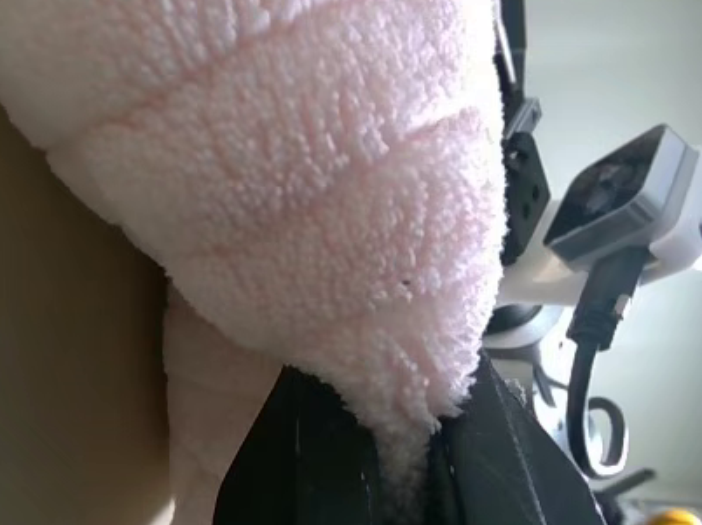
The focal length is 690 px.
Where along the depth axis is point (219, 515), counting from the camera?
=> 62 mm
If I'm looking through this camera, how far away is point (55, 110)?
=> 59 mm
Need depth of point (364, 391) from the camera.
=> 65 mm
depth of point (151, 197)
=> 60 mm
Tell me how far into the scene point (484, 171) sits, measured from the camera.
=> 66 mm
Calculate the distance from point (484, 171) to point (360, 398).
=> 24 mm
How far does the camera sit from point (360, 398)?
=> 65 mm
